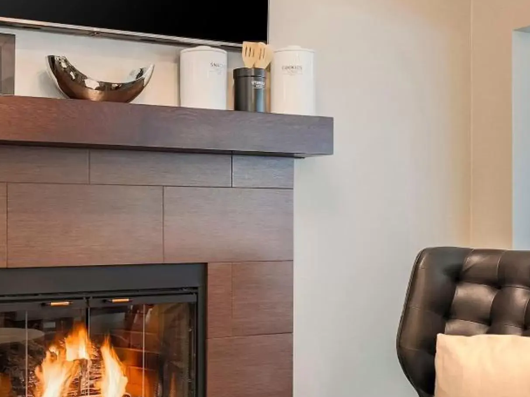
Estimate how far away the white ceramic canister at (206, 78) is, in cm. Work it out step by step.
Opposite edges: (204, 45), (204, 109)
True size ≈ 21.3 cm
Size in the image = 109 − 45 = 64 px
Focal length ≈ 890 px
Depth = focal length × true size / size in the image = 890 × 21.3 / 64 = 296.2 cm
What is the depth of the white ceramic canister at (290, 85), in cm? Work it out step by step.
Opposite edges: (292, 46), (292, 114)
True size ≈ 24.4 cm
Size in the image = 114 − 46 = 68 px
Depth = focal length × true size / size in the image = 890 × 24.4 / 68 = 319.4 cm
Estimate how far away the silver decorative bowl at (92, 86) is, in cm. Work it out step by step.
Opposite edges: (47, 62), (153, 73)
True size ≈ 33.2 cm
Size in the image = √((153 − 47)² + (73 − 62)²) = 107 px
Depth = focal length × true size / size in the image = 890 × 33.2 / 107 = 276.1 cm
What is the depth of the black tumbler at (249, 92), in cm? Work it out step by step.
Opposite edges: (250, 67), (250, 112)
True size ≈ 15.4 cm
Size in the image = 112 − 67 = 45 px
Depth = focal length × true size / size in the image = 890 × 15.4 / 45 = 304.6 cm
